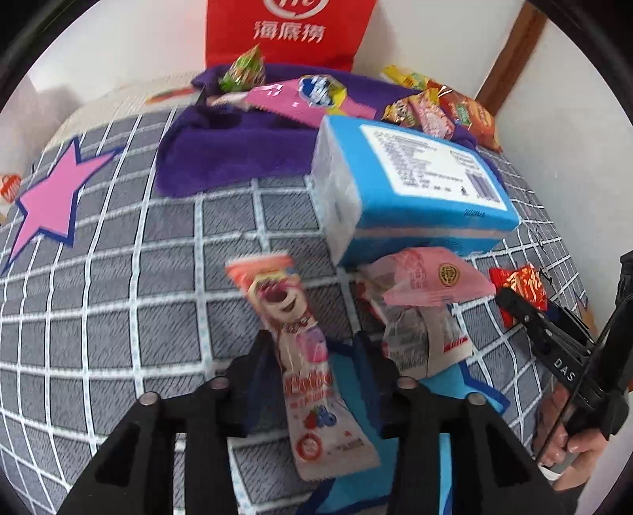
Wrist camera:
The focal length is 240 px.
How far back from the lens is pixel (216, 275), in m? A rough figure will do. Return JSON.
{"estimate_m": 0.13}
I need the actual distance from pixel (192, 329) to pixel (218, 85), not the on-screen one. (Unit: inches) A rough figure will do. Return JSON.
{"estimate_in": 11}
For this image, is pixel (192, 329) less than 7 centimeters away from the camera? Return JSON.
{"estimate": false}
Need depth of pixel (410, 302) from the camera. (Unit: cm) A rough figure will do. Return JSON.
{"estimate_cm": 10}
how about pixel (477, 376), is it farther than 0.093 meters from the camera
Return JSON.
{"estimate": true}
